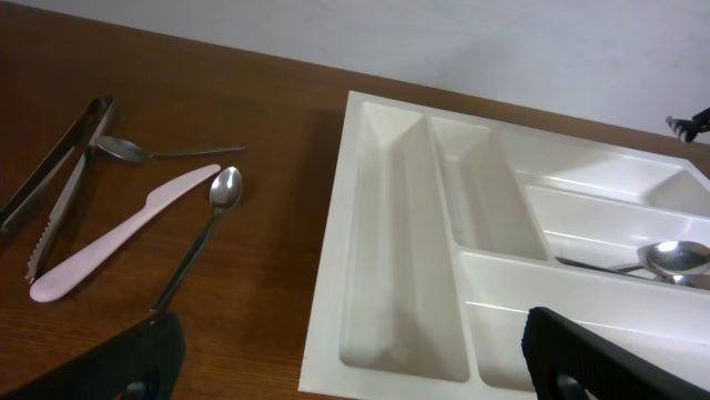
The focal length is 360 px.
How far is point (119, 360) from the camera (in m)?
0.071
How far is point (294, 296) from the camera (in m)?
0.262
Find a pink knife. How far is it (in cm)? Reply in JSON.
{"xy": [62, 278], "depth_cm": 23.1}
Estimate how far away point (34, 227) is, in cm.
26.3
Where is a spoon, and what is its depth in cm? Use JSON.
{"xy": [225, 190], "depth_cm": 30.7}
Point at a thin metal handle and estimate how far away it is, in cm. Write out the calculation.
Pixel: (198, 245)
Edges: (155, 310), (216, 217)
Apparent size = √((216 − 155)² + (310 − 217)²) = 111 px
Physical size ≈ 8.7 cm
Depth = focal length × physical size ÷ apparent size = 360 × 8.7 ÷ 111 = 28.2 cm
